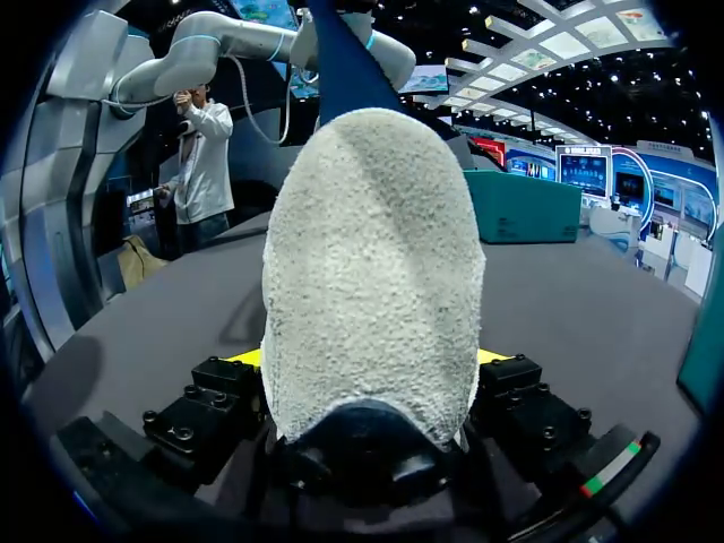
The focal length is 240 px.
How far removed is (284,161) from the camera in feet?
7.657

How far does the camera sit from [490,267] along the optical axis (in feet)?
1.009

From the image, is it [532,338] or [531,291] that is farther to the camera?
[531,291]

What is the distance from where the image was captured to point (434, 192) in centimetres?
5.3

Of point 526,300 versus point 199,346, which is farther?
point 526,300

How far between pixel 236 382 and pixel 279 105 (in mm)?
2955

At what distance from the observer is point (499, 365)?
7.3 cm

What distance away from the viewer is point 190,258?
1.203ft

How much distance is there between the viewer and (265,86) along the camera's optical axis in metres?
2.437

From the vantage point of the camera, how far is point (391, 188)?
0.053 m

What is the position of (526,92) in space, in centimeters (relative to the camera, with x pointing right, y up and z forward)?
(448.1, 475.3, 437.5)

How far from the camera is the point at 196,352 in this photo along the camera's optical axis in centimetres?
14.3

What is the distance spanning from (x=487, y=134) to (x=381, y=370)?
755.5 cm

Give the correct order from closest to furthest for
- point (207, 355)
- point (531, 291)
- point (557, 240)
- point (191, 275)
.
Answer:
point (207, 355)
point (531, 291)
point (191, 275)
point (557, 240)

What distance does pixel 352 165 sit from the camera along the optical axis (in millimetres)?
54

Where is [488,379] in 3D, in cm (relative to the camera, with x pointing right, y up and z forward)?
(4.3, -4.2, 7.0)

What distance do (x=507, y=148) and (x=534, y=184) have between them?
23.087 ft

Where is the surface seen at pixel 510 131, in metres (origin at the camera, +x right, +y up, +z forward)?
(4.292, 3.868, 5.510)

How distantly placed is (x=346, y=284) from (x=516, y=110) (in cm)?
833.6

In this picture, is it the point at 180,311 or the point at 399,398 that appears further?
the point at 180,311

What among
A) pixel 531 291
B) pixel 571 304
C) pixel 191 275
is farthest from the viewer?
pixel 191 275

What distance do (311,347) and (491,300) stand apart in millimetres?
221
